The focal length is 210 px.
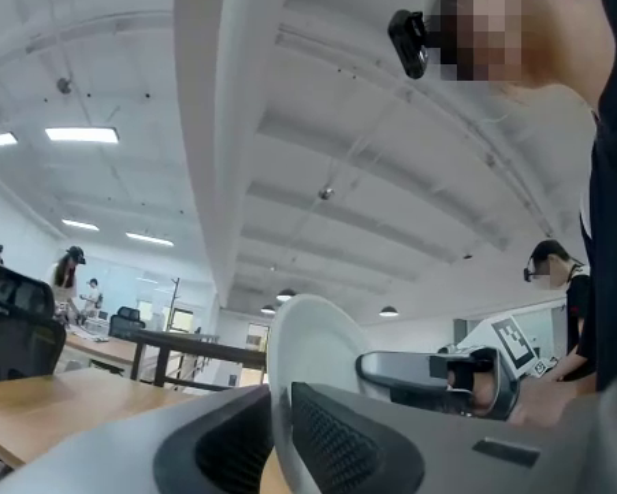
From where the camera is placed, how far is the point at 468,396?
5.13 inches

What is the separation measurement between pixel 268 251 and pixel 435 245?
14.597 ft

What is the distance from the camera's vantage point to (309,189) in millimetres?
3912

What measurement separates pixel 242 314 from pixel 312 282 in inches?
99.94

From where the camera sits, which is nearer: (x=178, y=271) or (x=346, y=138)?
(x=346, y=138)

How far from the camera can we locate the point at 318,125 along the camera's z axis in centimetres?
270.0

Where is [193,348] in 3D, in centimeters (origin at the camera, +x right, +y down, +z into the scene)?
(-62.2, 53.8, 93.2)

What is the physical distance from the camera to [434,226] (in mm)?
4337

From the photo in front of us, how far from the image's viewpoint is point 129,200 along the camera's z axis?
4155 millimetres

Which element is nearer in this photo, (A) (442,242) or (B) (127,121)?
(B) (127,121)

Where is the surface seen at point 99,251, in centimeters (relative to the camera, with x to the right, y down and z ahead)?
(-597.0, -13.3, 431.7)

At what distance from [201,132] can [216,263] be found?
2.560 m

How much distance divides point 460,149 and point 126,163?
5637mm

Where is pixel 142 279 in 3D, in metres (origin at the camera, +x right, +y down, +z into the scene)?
(-4.667, 0.788, 4.767)

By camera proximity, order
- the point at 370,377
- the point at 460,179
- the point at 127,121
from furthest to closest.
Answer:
the point at 460,179
the point at 127,121
the point at 370,377

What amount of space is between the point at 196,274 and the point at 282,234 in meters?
2.696

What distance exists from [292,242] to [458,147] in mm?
3998

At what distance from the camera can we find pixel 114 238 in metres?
4.564

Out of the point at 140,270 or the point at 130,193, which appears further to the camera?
the point at 140,270

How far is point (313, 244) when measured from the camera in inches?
218.28

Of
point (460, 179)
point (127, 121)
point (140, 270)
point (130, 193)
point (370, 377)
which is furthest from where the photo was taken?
point (140, 270)

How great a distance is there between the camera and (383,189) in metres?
3.659

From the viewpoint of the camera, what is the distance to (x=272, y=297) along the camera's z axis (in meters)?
6.726
